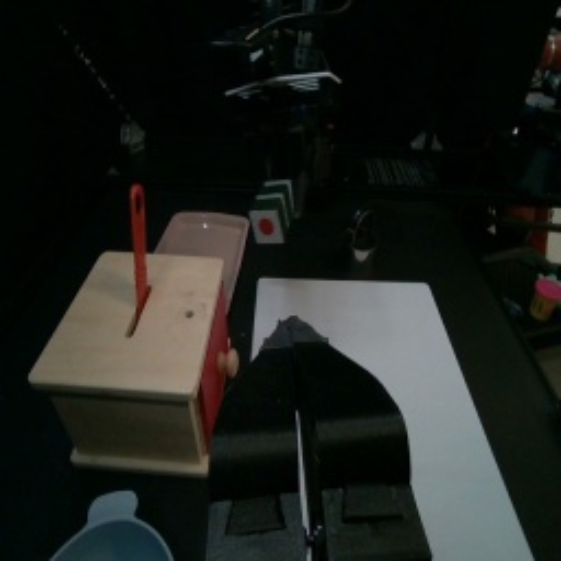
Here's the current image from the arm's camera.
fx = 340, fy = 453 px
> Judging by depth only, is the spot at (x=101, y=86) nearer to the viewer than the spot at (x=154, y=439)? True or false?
False.
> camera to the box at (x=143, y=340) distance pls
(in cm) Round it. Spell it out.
Thirty centimetres.
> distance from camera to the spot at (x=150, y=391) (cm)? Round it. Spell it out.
Twenty-seven centimetres.
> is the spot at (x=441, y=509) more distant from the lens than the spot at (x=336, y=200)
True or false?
False.
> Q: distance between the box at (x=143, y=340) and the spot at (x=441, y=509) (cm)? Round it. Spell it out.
Thirty centimetres.
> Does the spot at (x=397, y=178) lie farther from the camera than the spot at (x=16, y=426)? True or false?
True.
